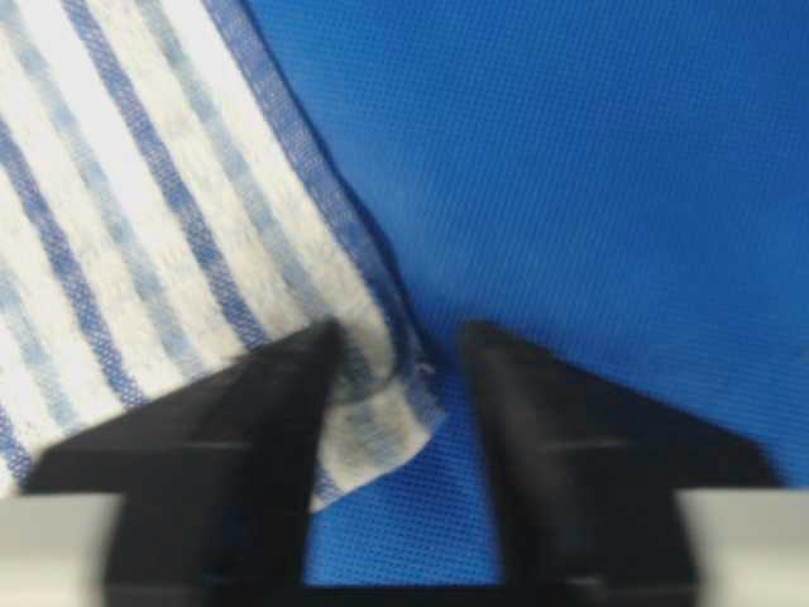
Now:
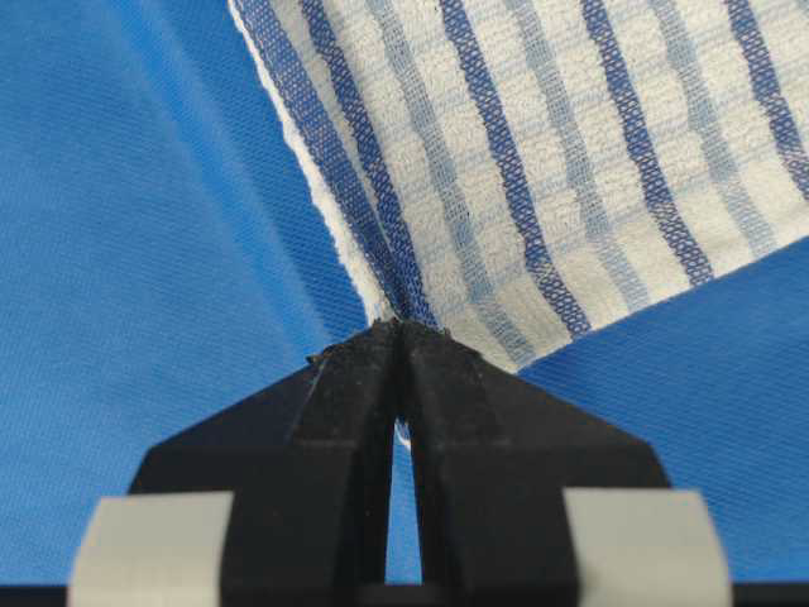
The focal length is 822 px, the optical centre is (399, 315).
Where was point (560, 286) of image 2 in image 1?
out of view
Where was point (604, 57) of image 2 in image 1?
out of view
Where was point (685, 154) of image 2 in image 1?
out of view
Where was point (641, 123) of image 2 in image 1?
out of view
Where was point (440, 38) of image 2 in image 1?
out of view
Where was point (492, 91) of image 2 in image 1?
out of view
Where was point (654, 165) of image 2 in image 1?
out of view
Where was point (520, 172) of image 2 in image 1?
out of view
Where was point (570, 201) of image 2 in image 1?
out of view
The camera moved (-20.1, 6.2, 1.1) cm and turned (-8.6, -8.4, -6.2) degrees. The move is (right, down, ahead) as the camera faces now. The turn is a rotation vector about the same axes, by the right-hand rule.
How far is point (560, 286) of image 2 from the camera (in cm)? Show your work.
Match in image 1: out of view, so can't triangulate
Depth ≈ 17.9 cm
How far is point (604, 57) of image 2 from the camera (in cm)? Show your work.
Match in image 1: out of view, so can't triangulate
Depth ≈ 17.3 cm
